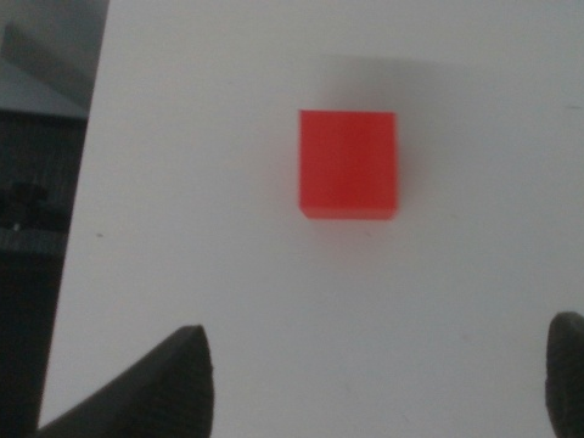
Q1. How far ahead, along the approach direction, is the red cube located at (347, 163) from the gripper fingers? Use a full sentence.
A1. In the pointing direction, the distance still to close between the jaws and the red cube located at (347, 163) is 170 mm.

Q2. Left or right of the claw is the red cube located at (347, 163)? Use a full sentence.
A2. Relative to my fingers, the red cube located at (347, 163) is on my left.

